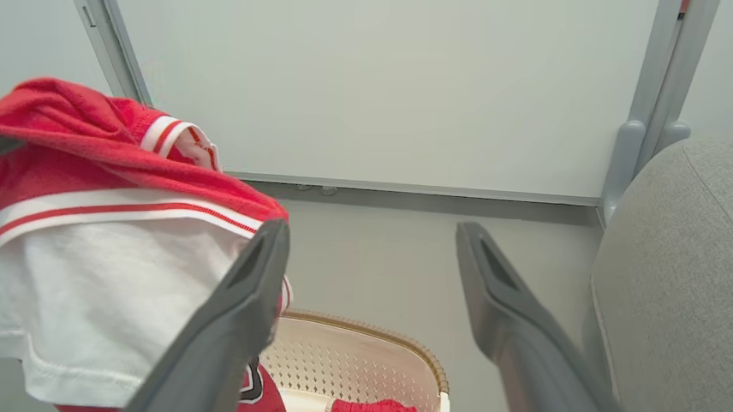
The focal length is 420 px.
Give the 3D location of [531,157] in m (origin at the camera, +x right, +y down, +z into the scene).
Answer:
(0.303, -0.090, 0.775)

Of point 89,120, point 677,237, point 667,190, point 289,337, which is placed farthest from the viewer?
point 289,337

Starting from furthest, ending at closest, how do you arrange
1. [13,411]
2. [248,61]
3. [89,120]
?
[248,61], [13,411], [89,120]

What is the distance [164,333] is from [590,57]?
707 millimetres

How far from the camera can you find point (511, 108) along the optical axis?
2.405ft

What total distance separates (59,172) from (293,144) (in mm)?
699

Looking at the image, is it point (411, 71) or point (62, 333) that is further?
point (411, 71)

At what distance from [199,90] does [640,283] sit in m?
0.830

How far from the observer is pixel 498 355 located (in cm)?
8.2

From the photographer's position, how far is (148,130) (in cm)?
20.0

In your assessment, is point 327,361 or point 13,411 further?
point 13,411

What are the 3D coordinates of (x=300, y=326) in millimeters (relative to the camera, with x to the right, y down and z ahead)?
(-81, 149, 517)

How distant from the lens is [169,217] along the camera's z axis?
0.205 m

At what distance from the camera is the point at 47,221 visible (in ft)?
0.634

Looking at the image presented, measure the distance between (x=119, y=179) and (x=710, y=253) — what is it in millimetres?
423

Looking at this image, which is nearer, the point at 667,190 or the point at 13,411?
the point at 667,190

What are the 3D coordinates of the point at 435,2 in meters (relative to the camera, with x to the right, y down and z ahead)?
(0.111, -0.327, 0.669)

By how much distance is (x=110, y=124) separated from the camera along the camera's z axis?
0.196m

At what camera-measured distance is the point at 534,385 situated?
0.222 feet

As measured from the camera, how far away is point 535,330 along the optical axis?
76 mm

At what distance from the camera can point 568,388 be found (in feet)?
0.213

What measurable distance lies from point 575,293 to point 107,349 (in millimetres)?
689
